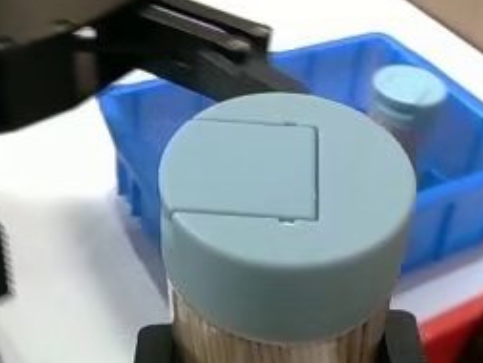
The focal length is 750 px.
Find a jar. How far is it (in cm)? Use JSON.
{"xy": [283, 302], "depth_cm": 12.1}
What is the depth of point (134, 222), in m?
0.489
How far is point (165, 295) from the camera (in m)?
0.442
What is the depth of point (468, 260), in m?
0.493
